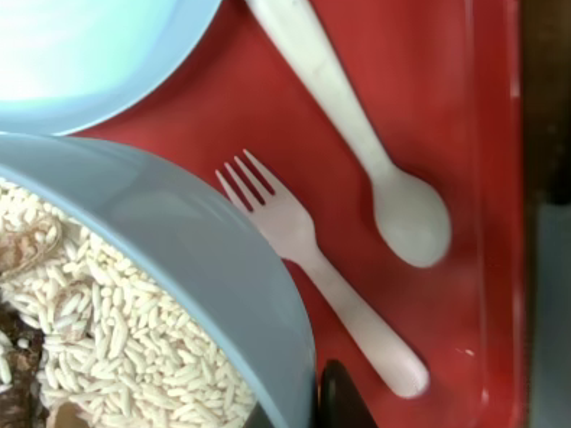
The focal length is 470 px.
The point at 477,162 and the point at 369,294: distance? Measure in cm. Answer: around 8.3 cm
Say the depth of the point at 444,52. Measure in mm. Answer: around 207 mm
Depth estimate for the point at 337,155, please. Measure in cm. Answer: around 21.4 cm
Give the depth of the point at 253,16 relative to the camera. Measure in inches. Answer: around 7.7 in
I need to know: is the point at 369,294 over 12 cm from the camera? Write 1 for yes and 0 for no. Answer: 1
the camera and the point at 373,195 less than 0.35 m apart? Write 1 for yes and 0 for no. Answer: 1
